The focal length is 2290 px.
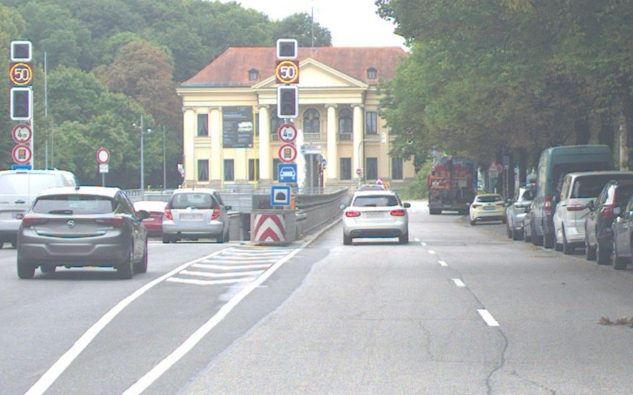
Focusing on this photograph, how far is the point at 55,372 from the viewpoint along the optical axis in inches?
703

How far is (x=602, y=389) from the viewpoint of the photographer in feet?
55.2

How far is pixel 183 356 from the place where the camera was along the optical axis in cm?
1944

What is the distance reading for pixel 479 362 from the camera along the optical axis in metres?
19.4

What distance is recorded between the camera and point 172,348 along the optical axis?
2037cm

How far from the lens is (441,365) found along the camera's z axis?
1894 centimetres

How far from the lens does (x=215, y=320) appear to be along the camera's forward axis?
2427 centimetres
